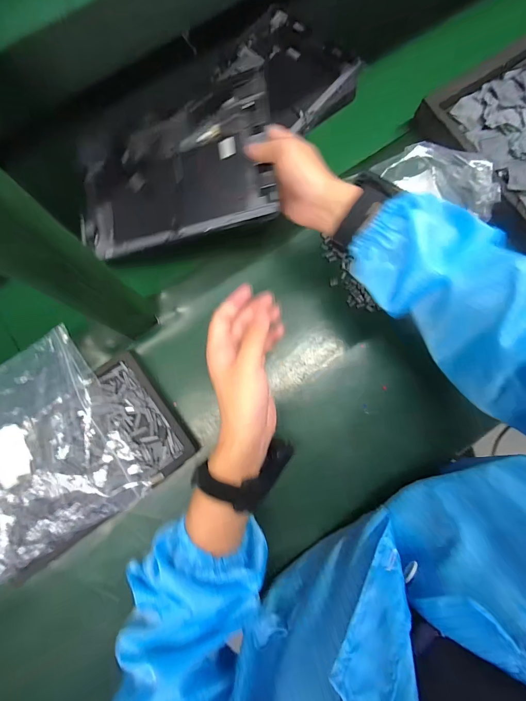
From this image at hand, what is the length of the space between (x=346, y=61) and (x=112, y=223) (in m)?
0.429

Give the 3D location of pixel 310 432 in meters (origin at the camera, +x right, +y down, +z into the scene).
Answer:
(0.061, 0.105, 0.413)

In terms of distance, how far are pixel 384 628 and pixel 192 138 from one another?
488 mm

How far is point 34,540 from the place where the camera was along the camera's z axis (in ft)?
1.196

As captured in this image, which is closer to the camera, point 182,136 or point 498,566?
point 498,566

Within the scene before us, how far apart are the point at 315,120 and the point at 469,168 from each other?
217 millimetres

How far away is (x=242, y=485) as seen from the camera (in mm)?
279

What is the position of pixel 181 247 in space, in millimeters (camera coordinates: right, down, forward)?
(-129, -164, 510)

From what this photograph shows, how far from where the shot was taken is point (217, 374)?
279 mm

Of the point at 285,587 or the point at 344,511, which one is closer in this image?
the point at 285,587

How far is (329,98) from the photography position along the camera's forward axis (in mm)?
463

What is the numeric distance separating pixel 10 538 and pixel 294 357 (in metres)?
0.385

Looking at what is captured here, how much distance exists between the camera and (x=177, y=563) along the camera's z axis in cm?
27.0

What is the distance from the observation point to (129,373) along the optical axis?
393mm

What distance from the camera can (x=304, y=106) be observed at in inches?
18.12

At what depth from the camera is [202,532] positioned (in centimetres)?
27.9

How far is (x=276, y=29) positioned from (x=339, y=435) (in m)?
0.601

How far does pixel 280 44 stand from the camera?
1.574 feet

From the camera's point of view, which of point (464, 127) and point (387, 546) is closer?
point (387, 546)

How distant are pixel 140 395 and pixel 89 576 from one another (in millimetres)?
227

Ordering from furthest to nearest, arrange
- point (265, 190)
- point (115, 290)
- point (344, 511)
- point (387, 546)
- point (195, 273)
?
point (195, 273) → point (344, 511) → point (265, 190) → point (115, 290) → point (387, 546)

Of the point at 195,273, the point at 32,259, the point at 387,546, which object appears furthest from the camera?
the point at 195,273

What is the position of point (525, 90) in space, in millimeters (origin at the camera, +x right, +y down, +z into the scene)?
(363, -359, 445)
